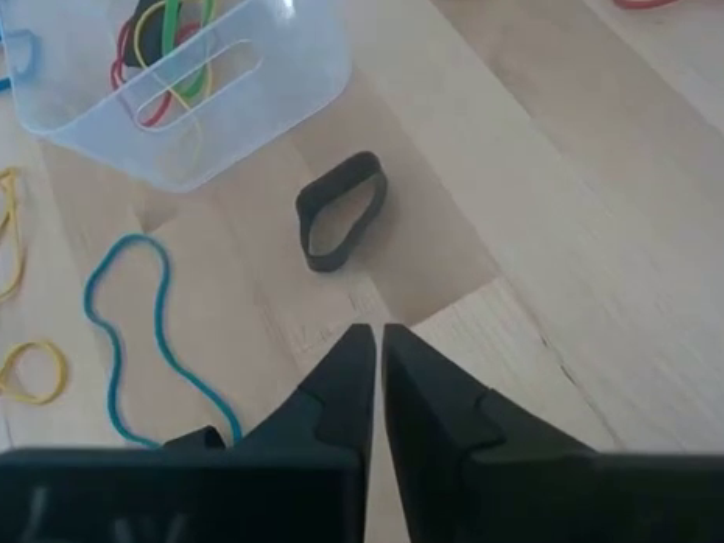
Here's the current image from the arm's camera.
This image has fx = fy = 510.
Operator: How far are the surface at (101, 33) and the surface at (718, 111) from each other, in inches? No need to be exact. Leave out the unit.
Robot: 13
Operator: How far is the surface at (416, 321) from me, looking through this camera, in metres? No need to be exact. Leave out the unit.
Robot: 0.21
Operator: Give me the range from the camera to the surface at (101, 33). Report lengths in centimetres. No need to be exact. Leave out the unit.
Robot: 32
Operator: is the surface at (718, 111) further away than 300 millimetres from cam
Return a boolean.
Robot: false
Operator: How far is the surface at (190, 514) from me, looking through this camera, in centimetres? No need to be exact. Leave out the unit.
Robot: 3
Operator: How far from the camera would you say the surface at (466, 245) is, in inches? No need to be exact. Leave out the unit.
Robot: 8
